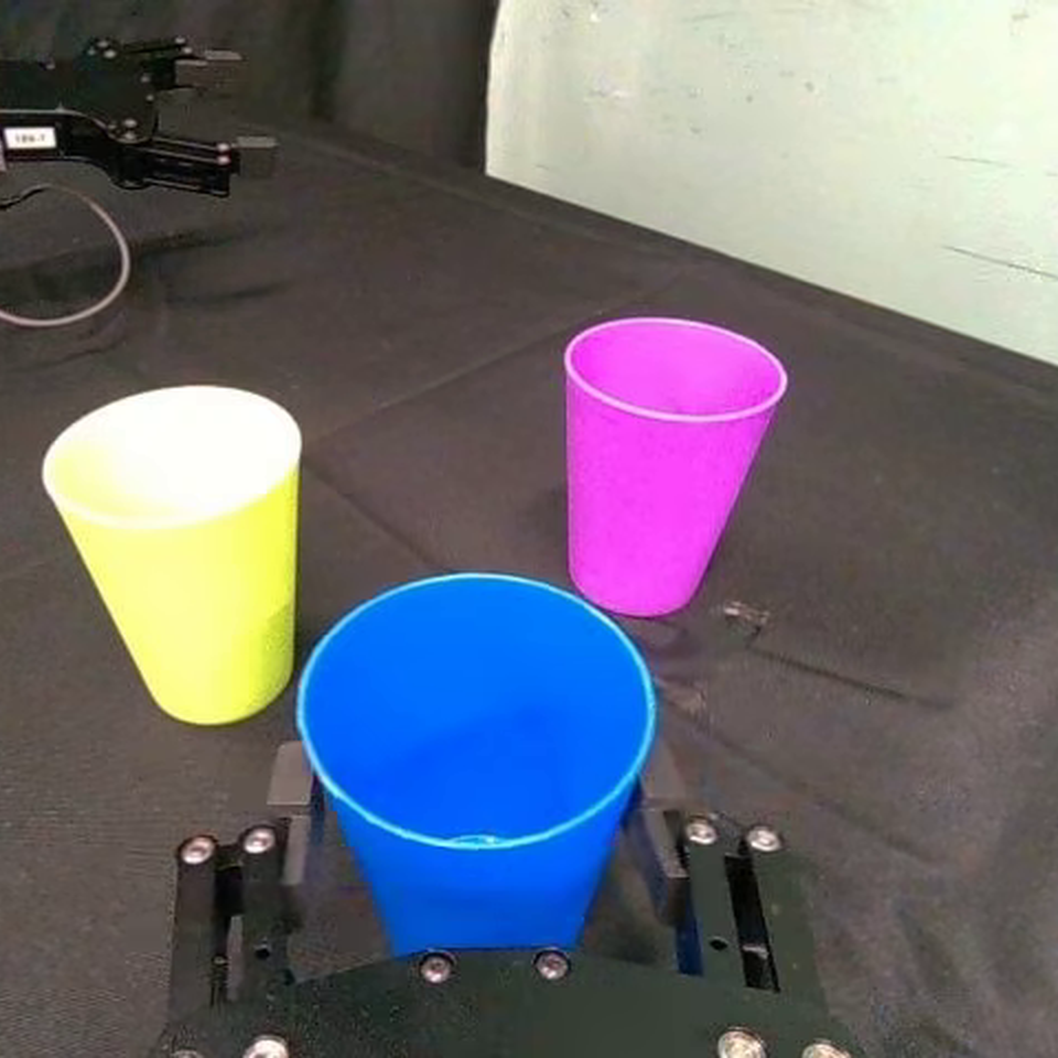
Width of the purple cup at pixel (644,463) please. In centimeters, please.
Just about 5.2 cm.

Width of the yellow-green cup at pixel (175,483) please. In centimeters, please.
Just about 5.6 cm.

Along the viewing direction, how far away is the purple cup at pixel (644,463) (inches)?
Its depth is about 9.6 in.

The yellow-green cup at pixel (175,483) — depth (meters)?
The camera is 0.246 m from the yellow-green cup at pixel (175,483).

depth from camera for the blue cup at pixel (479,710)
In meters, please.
0.196 m from the camera.

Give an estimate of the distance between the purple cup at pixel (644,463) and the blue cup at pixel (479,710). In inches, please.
They're about 3.6 in apart.

